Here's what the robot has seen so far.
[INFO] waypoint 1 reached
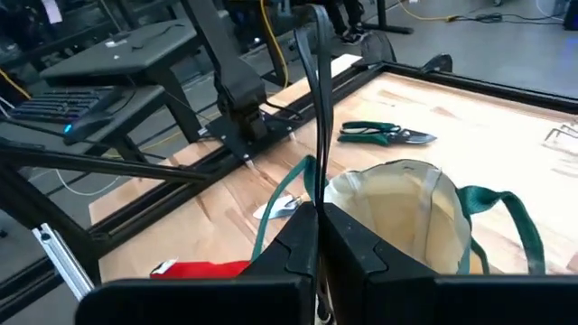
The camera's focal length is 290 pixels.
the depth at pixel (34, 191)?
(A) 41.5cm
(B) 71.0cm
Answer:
(A)
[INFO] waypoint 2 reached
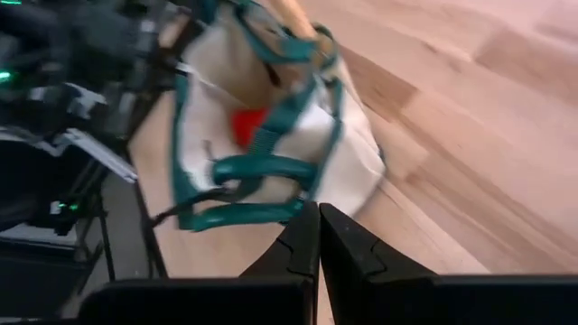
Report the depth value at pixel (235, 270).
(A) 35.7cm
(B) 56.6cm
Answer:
(A)
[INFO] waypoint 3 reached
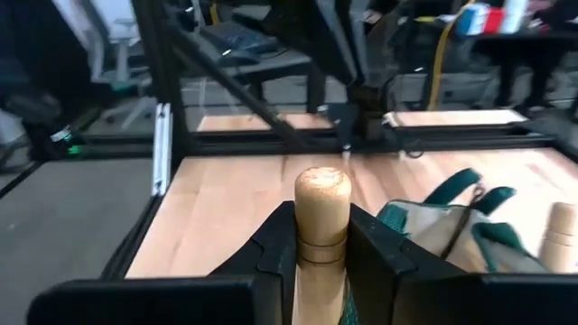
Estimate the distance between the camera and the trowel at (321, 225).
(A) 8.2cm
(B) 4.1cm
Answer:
(A)
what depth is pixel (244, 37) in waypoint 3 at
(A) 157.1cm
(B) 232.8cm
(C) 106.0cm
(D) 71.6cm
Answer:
(C)
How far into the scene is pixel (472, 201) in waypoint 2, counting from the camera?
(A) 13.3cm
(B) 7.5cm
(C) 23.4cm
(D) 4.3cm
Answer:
(C)
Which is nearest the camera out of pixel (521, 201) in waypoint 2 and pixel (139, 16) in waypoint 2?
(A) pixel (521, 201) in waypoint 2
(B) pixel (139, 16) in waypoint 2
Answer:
(A)
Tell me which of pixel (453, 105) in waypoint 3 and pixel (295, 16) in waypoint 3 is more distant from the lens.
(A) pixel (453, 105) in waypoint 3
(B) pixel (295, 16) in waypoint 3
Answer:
(A)
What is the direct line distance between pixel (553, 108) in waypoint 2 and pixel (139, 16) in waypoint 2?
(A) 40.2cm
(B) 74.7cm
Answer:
(A)
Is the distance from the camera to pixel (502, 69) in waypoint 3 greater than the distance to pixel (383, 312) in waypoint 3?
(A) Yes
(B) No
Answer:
(A)
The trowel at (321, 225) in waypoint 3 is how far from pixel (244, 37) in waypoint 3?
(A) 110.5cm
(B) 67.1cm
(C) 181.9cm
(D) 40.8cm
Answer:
(A)
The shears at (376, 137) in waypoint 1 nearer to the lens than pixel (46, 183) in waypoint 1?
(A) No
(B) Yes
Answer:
(B)
